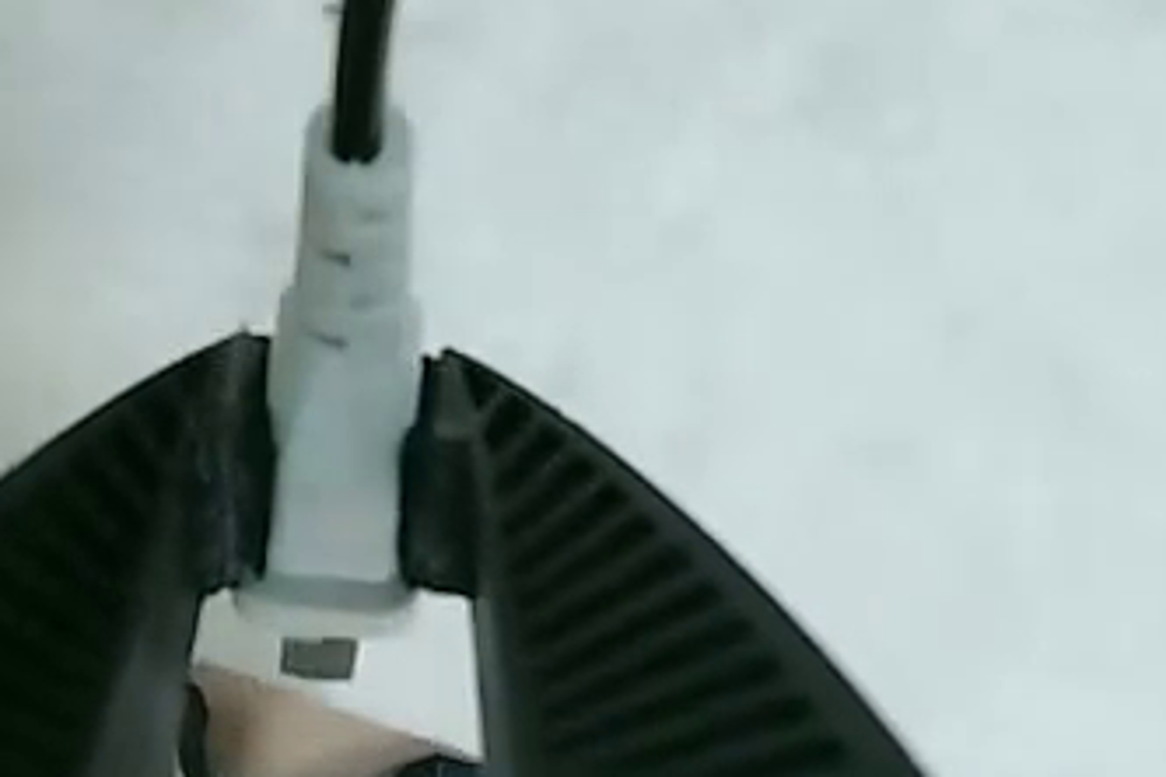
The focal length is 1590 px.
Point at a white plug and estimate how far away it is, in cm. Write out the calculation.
Pixel: (344, 358)
Opposite edges: (267, 392), (414, 399)
Size in pixels = √((414 - 267)² + (399 - 392)²) = 147 px
Physical size ≈ 1.2 cm
Distance from the camera = focal length × physical size / size in pixels = 1590 × 1.2 / 147 = 13.0 cm
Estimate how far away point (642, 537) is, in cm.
10.7
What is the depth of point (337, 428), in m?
0.126
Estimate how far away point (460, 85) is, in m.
0.177
